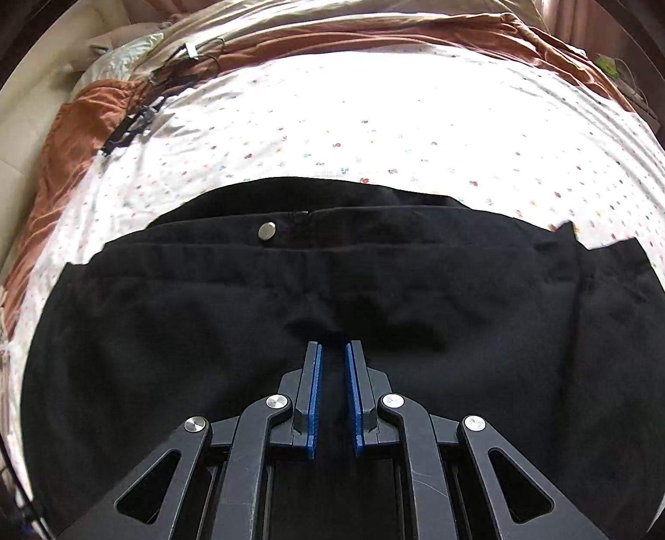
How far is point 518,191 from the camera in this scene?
16.2 cm

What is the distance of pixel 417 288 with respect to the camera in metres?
0.12

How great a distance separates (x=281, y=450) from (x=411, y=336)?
7.1cm

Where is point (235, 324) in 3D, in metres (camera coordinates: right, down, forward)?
(-0.044, 0.025, 0.116)

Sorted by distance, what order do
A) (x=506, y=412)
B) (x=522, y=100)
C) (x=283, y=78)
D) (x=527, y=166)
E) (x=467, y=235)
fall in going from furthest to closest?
(x=283, y=78) > (x=522, y=100) > (x=527, y=166) > (x=467, y=235) > (x=506, y=412)

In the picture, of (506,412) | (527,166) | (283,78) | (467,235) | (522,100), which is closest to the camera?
(506,412)

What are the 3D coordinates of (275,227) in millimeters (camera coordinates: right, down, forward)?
(-32, -24, 147)

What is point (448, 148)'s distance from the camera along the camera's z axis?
19.2 centimetres

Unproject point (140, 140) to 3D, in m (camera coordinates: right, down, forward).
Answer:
(-0.318, -0.221, 0.322)

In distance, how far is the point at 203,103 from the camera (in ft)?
1.07

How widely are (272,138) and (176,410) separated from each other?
9.33 inches

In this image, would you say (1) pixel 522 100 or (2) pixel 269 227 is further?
(1) pixel 522 100

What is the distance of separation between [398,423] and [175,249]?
0.474 feet

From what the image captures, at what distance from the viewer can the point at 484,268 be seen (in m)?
0.12

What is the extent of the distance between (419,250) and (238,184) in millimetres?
121

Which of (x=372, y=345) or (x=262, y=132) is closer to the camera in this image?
(x=372, y=345)

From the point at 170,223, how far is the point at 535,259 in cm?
21.6

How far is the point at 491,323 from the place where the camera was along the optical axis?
104 mm

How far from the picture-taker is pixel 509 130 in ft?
0.65

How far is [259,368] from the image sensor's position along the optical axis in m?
0.11

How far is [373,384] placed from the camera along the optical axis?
8.0cm

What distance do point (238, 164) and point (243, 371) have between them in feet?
0.62
